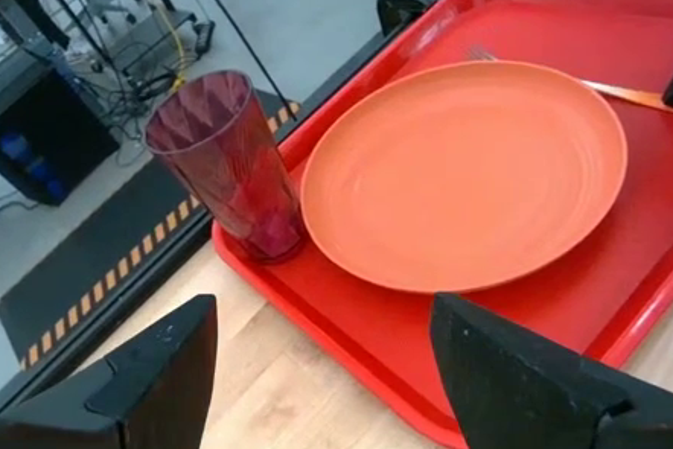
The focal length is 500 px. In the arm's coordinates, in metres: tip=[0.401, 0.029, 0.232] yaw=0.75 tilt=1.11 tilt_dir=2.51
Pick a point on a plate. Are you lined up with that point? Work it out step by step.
Plate: at (463, 177)
Spot straight below the gripper: below the image
Offset right in the image ≈ 0.072 m
Offset up in the image ≈ 0.261 m
Image right, in the arm's axes = (cos(yaw), sin(yaw)) = (cos(0.75), sin(0.75)) = (0.732, 0.682)
Image up, in the arm's axes = (-sin(yaw), cos(yaw)) = (-0.682, 0.732)
Move = offset right × image right + offset up × image up = 0.072 × (0.732, 0.682) + 0.261 × (-0.682, 0.732) = (-0.125, 0.240) m
New position = tip + move = (0.401, 0.029) + (-0.125, 0.240) = (0.276, 0.269) m
Distance to move = √((-0.125)² + 0.240²) = 0.271 m
Lined up (within 0.02 m)? 0.271 ≥ 0.02, so no
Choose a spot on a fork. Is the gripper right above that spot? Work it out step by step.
Fork: at (646, 98)
Spot straight below the gripper: below the image
Offset right in the image ≈ 0.226 m
Offset up in the image ≈ 0.292 m
Image right, in the arm's axes = (cos(yaw), sin(yaw)) = (cos(0.75), sin(0.75)) = (0.732, 0.682)
Image up, in the arm's axes = (-sin(yaw), cos(yaw)) = (-0.682, 0.732)
Move = offset right × image right + offset up × image up = 0.226 × (0.732, 0.682) + 0.292 × (-0.682, 0.732) = (-0.034, 0.368) m
New position = tip + move = (0.401, 0.029) + (-0.034, 0.368) = (0.367, 0.397) m
Distance to move = √((-0.034)² + 0.368²) = 0.370 m
Lined up (within 0.02 m)? 0.370 ≥ 0.02, so no
